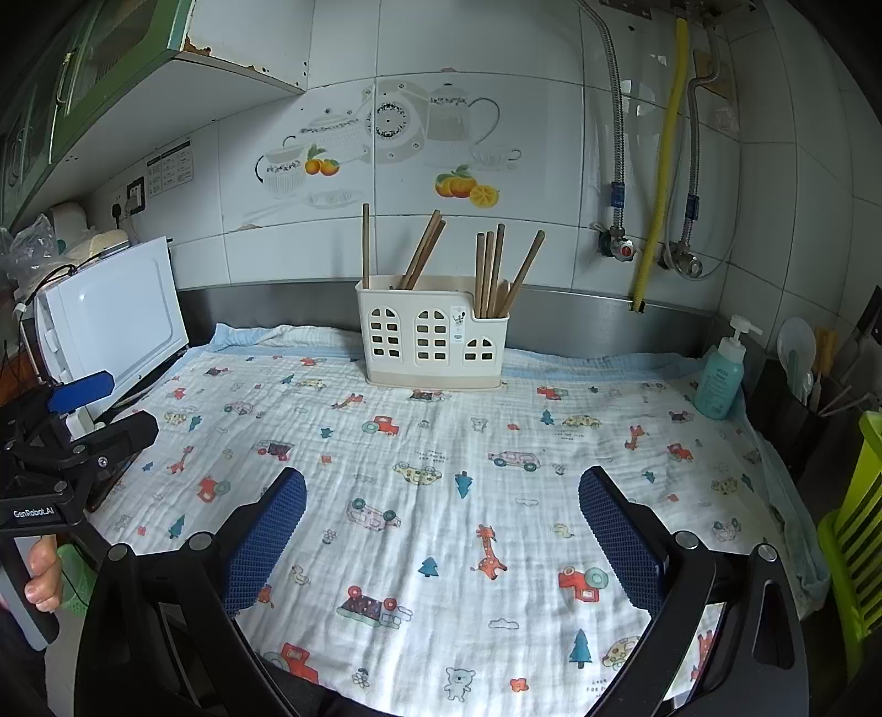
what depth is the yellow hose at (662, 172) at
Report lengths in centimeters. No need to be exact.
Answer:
Close to 36 cm.
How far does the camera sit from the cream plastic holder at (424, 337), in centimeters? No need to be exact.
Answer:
43 cm or so.
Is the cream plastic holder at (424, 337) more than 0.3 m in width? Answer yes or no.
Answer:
no
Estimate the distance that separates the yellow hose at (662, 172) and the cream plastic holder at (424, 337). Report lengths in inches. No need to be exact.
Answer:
Approximately 17 in.
